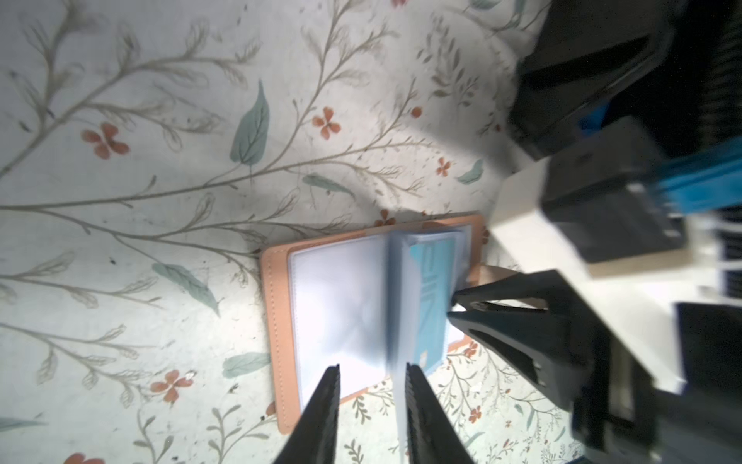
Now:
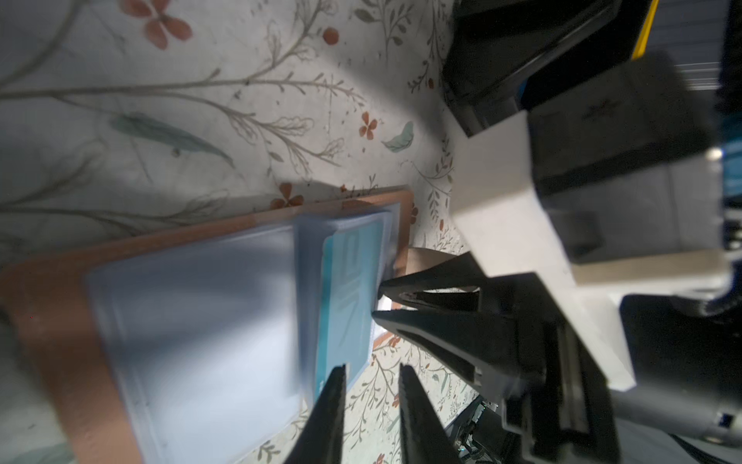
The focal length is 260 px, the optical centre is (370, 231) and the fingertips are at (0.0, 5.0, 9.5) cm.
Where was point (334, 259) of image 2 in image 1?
[414, 263]
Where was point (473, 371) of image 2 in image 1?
[533, 365]
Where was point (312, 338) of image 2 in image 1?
[396, 319]
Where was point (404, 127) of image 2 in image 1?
[474, 165]
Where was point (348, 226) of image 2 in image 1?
[426, 239]
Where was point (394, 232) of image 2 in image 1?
[466, 250]
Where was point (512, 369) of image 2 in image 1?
[563, 358]
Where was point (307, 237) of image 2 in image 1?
[396, 246]
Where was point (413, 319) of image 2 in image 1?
[480, 318]
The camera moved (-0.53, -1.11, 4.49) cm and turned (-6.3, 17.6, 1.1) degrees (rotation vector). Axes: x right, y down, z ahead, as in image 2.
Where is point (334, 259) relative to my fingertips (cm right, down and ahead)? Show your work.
Same point in image 1: (414, 263)
Lens distortion: small
Corrected for the turn = (414, 263) rotated by (6.3, -17.6, -1.1) degrees = (334, 234)
Shift in y = 234 - 259 = -25 px
Pixels from centre = 234 - 231 = 3 px
Depth = (focal length * move down - pixels from centre * move ahead) / shift = (260 * (-1.11) - 3 * 4.49) / (-25) = (-288.6 - 13.47) / (-25) = -302.07 / (-25) = 12.1 cm
Right of the camera = (x - centre x) * depth / focal length = (334 - 370) * 12.1 / 260 = -1.7 cm
Down from the camera = (y - centre y) * depth / focal length = (259 - 231) * 12.1 / 260 = 1.3 cm
From the fingertips = (right, down, depth) - fingertips = (-1.7, 1.3, 12.1) - (0.0, 5.0, 9.5) = (-1.7, -3.7, 2.6) cm
Between the fingers? no
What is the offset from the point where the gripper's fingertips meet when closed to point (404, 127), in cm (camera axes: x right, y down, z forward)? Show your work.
Same point in image 1: (474, 165)
Lens distortion: small
Corrected for the turn = (474, 165) rotated by (6.3, -17.6, -1.1) degrees = (389, 138)
Shift in x = 389 - 404 = -15 px
Pixels from centre = 389 - 370 = 19 px
Depth = (focal length * move right - pixels from centre * move ahead) / shift = (260 * (-0.53) - 19 * 4.49) / (-15) = (-137.8 - 85.31) / (-15) = -223.11 / (-15) = 14.9 cm
Right of the camera: about 2.0 cm
Down from the camera: about -5.6 cm
From the fingertips = (right, down, depth) - fingertips = (2.0, -5.6, 14.9) - (0.0, 5.0, 9.5) = (2.0, -10.6, 5.4) cm
Between the fingers? no
